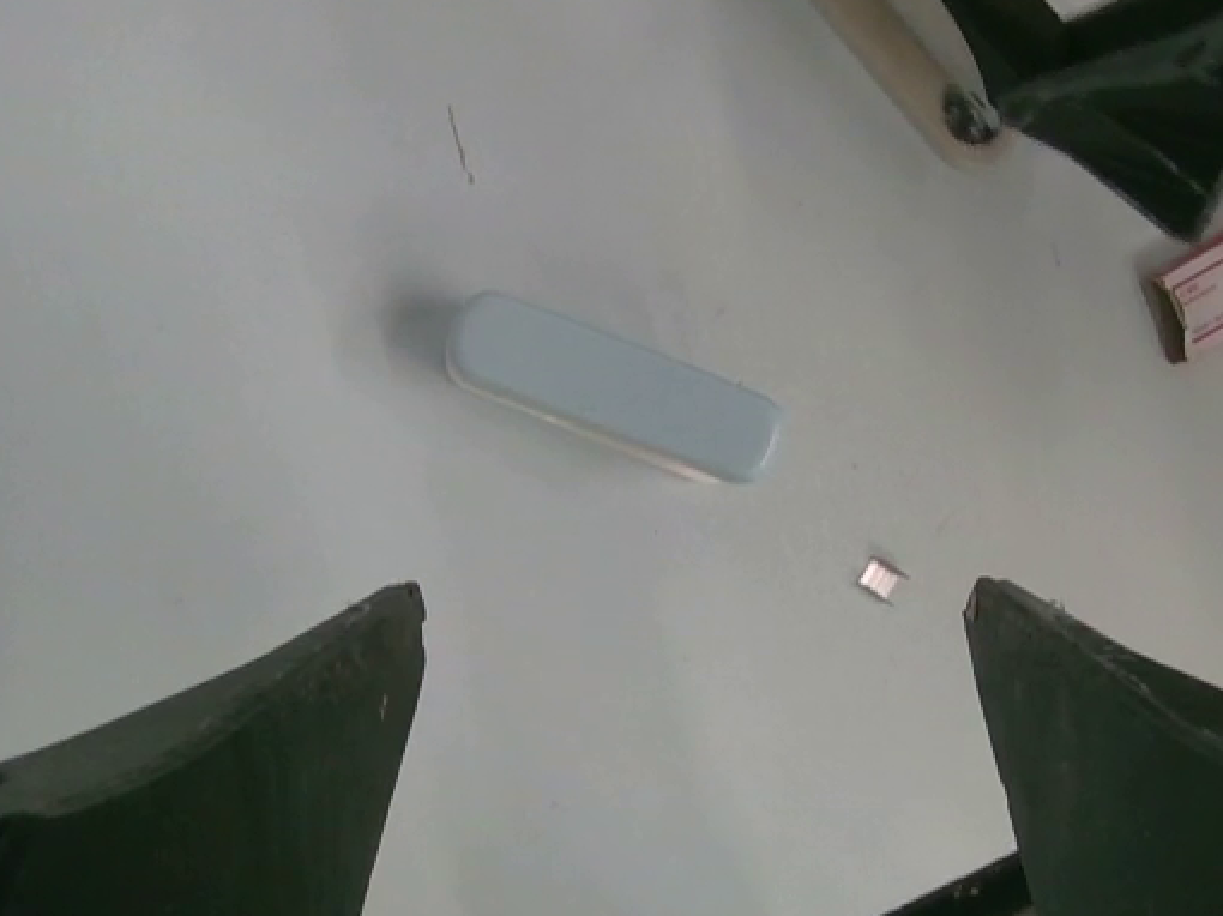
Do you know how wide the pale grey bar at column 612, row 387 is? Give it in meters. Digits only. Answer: 0.030
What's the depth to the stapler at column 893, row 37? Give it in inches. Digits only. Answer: 13.5
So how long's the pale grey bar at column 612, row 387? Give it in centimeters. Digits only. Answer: 10.2
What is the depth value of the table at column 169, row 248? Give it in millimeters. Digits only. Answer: 274
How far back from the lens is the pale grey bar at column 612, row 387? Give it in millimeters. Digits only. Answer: 276
